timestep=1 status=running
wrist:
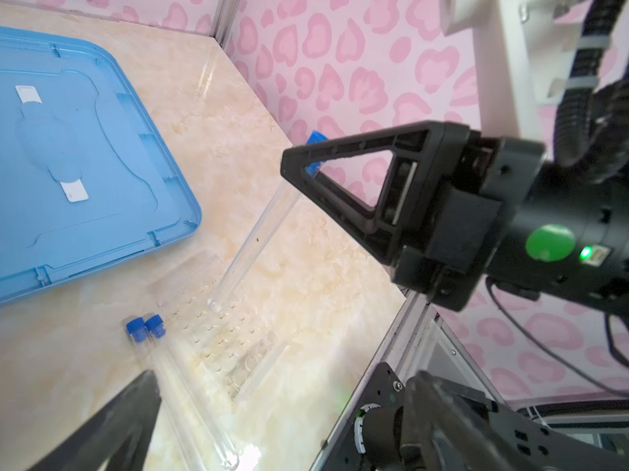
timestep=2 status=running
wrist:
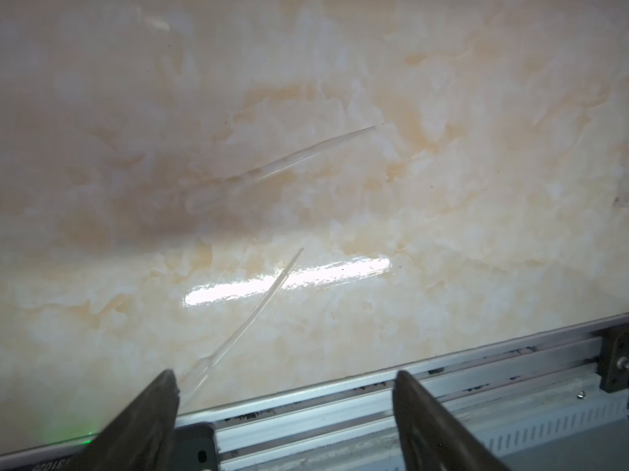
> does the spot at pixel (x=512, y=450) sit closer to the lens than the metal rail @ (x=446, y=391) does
No
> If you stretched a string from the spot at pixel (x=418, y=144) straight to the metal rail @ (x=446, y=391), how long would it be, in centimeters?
Around 22.1 cm
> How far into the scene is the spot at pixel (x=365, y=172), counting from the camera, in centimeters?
Around 20.3 cm
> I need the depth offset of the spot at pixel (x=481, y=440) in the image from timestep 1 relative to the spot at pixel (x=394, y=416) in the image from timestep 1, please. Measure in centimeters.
Around -24.5 cm
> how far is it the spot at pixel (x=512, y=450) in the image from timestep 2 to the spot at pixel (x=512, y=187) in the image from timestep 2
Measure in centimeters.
Around 26.8 cm
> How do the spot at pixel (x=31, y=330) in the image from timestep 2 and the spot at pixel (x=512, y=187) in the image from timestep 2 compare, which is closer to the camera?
The spot at pixel (x=31, y=330) in the image from timestep 2
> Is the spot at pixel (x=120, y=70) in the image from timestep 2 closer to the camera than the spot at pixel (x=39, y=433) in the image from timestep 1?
Yes
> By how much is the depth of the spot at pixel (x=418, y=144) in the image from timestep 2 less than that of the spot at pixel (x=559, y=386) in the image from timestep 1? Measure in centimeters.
31.3 cm
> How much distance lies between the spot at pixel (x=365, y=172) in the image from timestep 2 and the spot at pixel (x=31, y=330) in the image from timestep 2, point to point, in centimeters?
Around 24.9 cm
